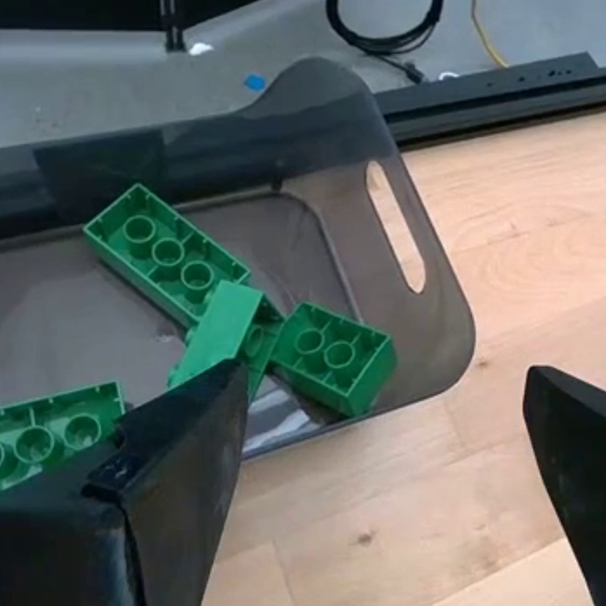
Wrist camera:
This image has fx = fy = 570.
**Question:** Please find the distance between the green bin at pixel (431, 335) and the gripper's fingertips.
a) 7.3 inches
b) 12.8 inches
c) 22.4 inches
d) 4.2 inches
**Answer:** d

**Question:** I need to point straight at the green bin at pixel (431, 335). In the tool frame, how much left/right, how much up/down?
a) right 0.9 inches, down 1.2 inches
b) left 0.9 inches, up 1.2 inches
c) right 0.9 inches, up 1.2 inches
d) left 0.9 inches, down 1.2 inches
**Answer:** a

